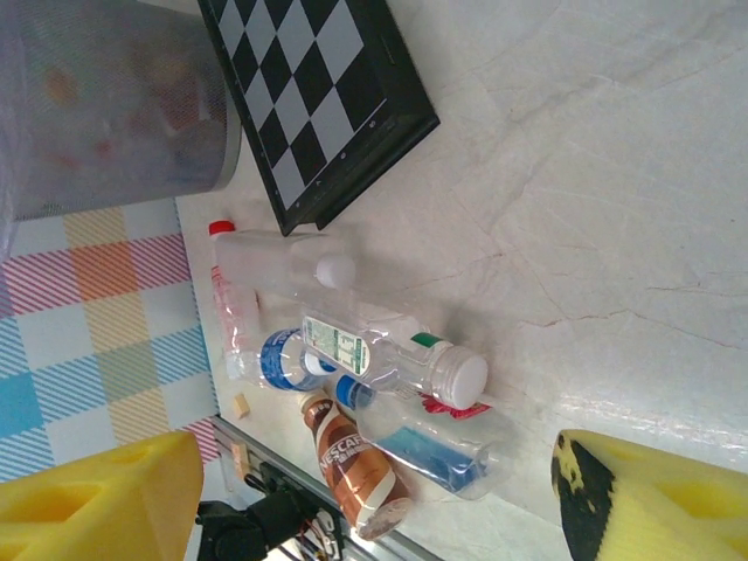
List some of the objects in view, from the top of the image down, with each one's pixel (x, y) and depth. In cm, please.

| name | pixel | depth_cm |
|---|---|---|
| black white chessboard | [312, 101] | 35.1 |
| mesh trash bin | [103, 103] | 42.9 |
| clear plastic bottle | [298, 267] | 40.0 |
| checkered cloth | [102, 344] | 75.2 |
| clear plastic bottle | [382, 348] | 33.3 |
| clear plastic bottle | [281, 359] | 44.5 |
| small wooden block | [241, 407] | 70.9 |
| clear plastic bottle | [462, 456] | 29.3 |
| brown plastic bottle | [372, 498] | 39.1 |

